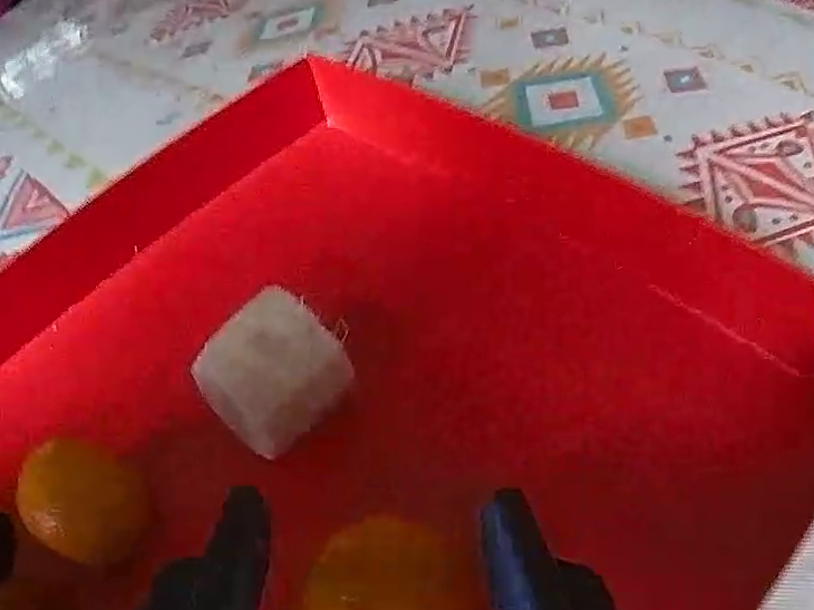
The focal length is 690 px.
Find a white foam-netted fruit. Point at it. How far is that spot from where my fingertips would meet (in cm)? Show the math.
Where the fingertips would meet: at (376, 516), depth ≈ 12.9 cm
White foam-netted fruit: at (273, 373), depth ≈ 16.0 cm
Forward = object depth - fingertip depth = 16.0 - 12.9 = 3.1 cm
Right of the fingertips ≈ -2.4 cm
Down from the fingertips ≈ -2.6 cm
Straight-line distance = √(forward² + right² + down²) = √(3.1² + (-2.4)² + (-2.6)²) = 4.7 cm
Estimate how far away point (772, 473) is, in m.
0.146
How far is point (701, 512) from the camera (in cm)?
14.6
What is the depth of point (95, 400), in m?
0.210
